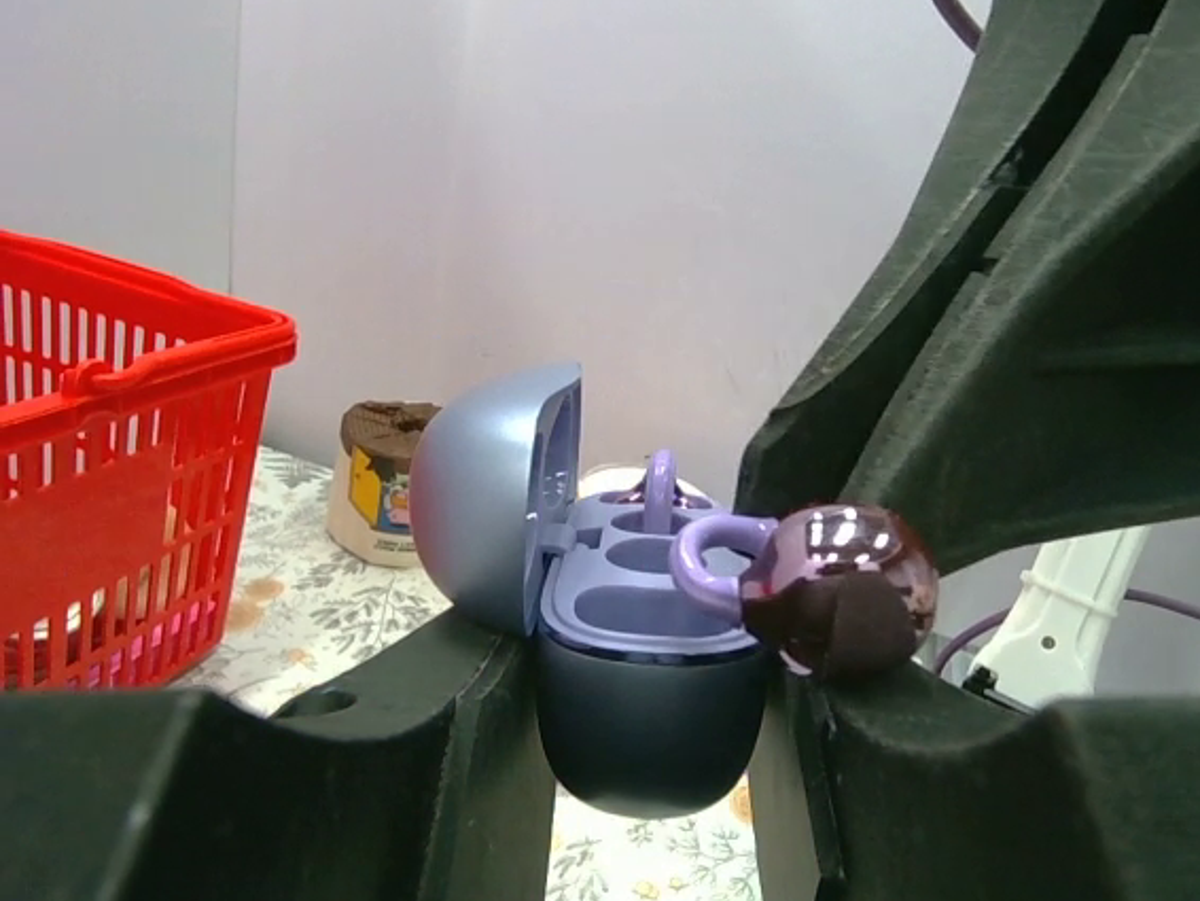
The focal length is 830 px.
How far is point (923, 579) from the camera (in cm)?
8.1
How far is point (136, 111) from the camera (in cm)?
71.7
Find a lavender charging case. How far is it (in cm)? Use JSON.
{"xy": [651, 685], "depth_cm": 8.5}
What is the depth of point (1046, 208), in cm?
9.8
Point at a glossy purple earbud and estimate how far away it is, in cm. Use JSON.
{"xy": [836, 590], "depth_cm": 7.9}
